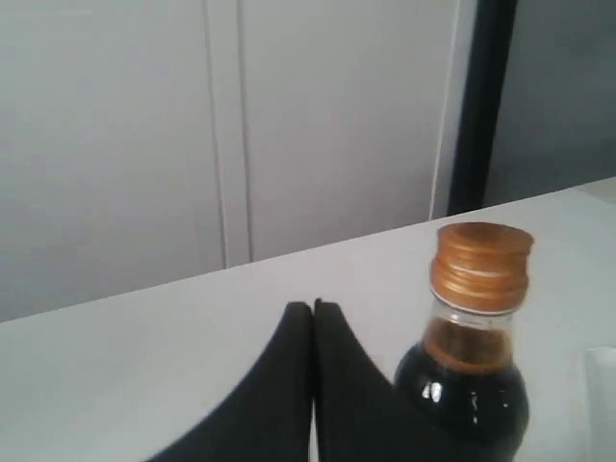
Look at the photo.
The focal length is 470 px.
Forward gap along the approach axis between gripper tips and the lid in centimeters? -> 8 centimetres.
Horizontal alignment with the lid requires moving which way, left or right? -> Right.
